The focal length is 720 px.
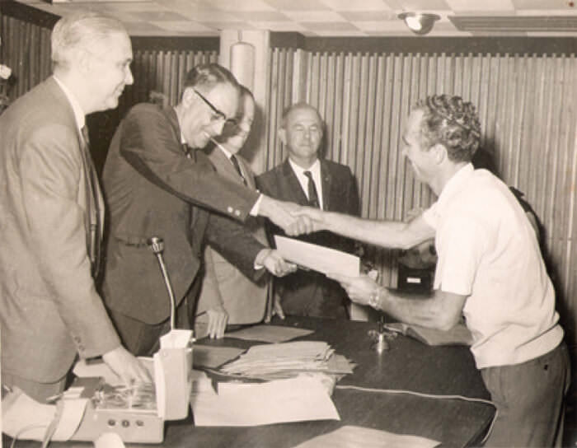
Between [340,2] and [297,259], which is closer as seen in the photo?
[297,259]

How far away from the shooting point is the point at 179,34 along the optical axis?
6.38 m

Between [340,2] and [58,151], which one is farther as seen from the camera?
[340,2]

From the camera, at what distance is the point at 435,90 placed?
6.22m

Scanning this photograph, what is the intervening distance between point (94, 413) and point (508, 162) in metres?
5.10

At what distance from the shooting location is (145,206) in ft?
9.03

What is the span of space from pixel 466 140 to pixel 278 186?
248cm

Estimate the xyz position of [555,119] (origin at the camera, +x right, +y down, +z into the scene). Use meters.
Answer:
(2.24, -0.87, 6.02)

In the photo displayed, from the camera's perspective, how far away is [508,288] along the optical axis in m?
2.27

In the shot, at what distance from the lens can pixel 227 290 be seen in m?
3.36

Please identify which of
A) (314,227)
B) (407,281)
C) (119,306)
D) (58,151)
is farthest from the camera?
(407,281)

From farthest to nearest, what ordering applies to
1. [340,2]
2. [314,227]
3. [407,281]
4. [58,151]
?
1. [407,281]
2. [340,2]
3. [314,227]
4. [58,151]

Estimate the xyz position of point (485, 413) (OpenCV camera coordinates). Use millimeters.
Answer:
(568, 547, 2078)

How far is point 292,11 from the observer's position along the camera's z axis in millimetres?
5230

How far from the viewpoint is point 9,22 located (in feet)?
17.5

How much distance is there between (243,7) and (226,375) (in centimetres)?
348

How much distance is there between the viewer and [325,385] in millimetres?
2148

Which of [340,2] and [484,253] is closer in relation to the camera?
[484,253]

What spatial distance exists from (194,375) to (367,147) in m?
4.42

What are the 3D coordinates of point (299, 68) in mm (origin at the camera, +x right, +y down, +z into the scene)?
(97, -1355, 6270)

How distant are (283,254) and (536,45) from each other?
161 inches

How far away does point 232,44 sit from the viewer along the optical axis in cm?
601

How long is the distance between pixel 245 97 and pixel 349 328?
1629 mm
